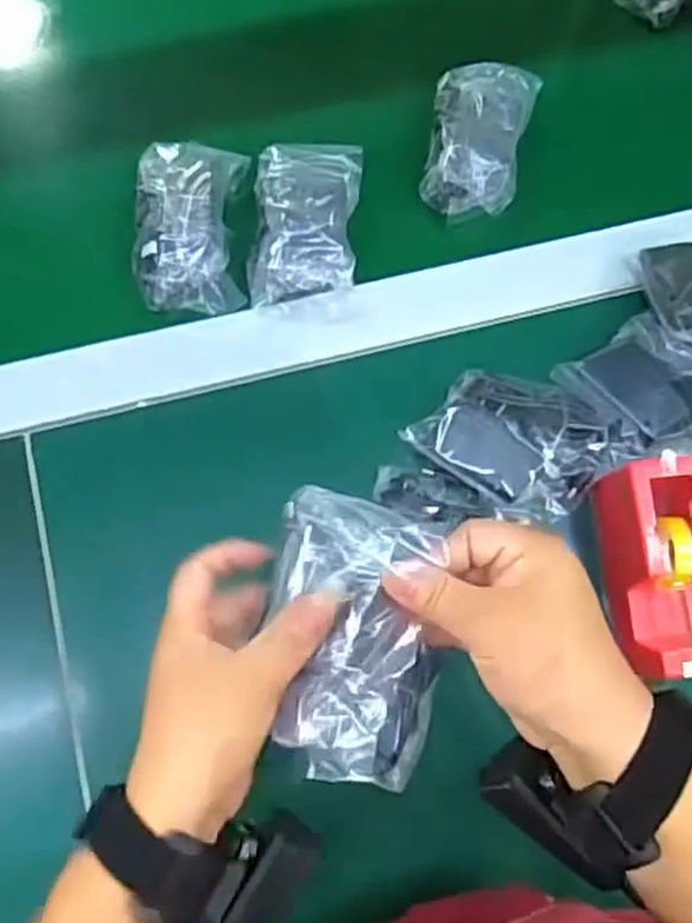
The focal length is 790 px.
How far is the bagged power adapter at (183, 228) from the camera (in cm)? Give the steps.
Edges: (193, 143), (190, 313)
Physical size: about 12.4 cm
Size in the image = sqrt((193 - 190)^2 + (313 - 143)^2) = 170 px
Distance from the camera = focal length * physical size / size in the image = 790 * 12.4 / 170 = 57.6 cm
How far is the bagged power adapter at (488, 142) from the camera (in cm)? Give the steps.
Edges: (493, 62), (454, 222)
Physical size: about 12.3 cm
Size in the image = sqrt((493 - 454)^2 + (222 - 62)^2) = 165 px
Distance from the camera = focal length * physical size / size in the image = 790 * 12.3 / 165 = 58.9 cm
